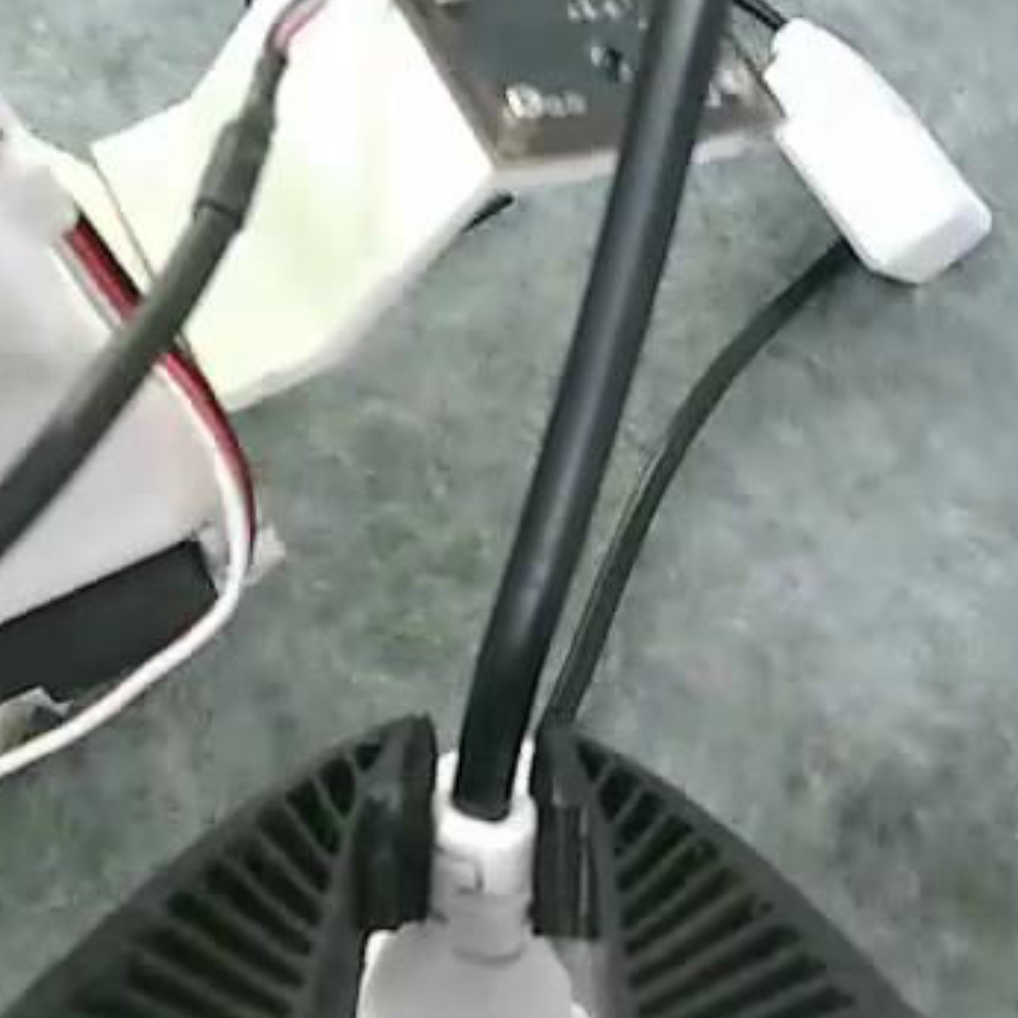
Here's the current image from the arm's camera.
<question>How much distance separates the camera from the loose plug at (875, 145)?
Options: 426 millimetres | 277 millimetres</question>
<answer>277 millimetres</answer>
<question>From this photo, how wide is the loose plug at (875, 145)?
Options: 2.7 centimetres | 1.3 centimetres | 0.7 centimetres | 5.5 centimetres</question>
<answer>2.7 centimetres</answer>
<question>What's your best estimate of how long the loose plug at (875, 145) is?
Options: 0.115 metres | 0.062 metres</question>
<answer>0.062 metres</answer>
